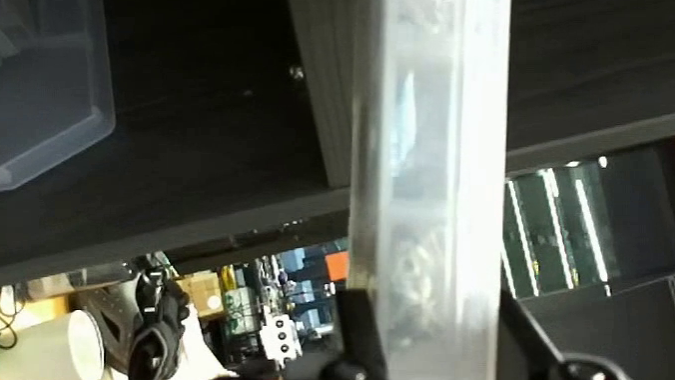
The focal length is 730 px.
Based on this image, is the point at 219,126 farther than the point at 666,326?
No

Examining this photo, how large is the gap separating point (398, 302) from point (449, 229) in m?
0.019

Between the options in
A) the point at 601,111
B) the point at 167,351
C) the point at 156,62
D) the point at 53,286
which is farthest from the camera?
the point at 167,351

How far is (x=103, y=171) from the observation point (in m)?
0.421

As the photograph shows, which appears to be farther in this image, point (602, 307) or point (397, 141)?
point (602, 307)

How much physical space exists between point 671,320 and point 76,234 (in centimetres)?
610.9

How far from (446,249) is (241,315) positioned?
5.404 meters

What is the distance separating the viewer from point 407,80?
16.4 cm

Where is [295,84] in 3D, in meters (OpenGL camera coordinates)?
(-0.025, 0.060, -0.430)

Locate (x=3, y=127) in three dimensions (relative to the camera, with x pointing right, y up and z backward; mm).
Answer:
(-193, 36, -419)

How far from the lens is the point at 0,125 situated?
1.375 feet

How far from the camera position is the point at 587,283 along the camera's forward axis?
5.817 meters

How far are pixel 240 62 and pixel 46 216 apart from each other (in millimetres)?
145

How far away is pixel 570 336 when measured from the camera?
5844mm

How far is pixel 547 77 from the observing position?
1.360ft

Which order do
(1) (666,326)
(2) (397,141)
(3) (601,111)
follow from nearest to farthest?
(2) (397,141)
(3) (601,111)
(1) (666,326)

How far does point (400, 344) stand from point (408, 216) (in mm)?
27

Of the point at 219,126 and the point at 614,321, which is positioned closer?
the point at 219,126

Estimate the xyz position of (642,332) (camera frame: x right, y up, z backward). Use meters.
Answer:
(2.369, -1.116, -5.780)

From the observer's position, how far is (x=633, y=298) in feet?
19.218

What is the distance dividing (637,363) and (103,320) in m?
5.393

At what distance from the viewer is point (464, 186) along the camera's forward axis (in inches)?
6.28

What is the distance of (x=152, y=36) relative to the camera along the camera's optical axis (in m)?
0.462
